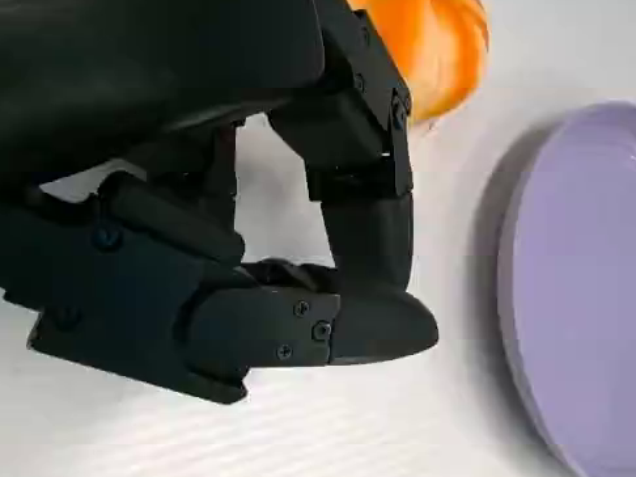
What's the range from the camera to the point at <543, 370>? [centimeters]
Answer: Roughly 24.2 centimeters from the viewpoint.
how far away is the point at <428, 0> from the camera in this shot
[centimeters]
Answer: Roughly 18.3 centimeters from the viewpoint.
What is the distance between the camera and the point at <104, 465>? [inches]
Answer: Close to 6.4 inches.
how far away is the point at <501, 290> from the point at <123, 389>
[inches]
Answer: 5.9 inches
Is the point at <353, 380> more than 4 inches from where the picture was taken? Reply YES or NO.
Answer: YES
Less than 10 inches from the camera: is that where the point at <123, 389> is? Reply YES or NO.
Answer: YES
